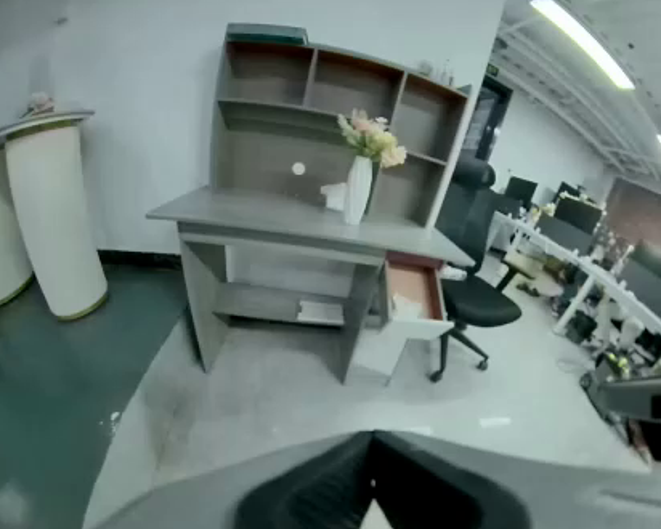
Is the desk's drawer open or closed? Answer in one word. Open
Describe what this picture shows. A wide-angle view of an office shows a grey desk with shelves above it, a vase of flowers on top, an office chair beside it, and cluttered workstations in the background.
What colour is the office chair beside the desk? The office chair is black.
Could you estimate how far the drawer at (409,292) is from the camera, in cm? 76.2
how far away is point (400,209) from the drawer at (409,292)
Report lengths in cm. 46.3
